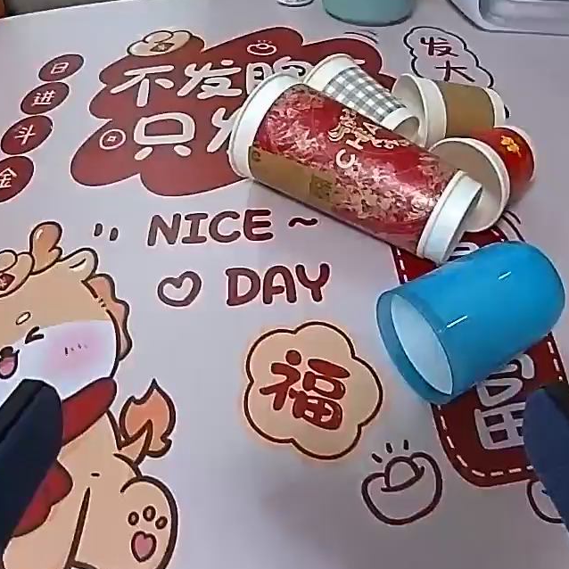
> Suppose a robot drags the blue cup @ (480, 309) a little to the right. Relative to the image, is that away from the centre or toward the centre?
away from the centre
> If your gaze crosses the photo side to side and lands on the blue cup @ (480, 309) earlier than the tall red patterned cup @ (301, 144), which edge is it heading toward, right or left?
left
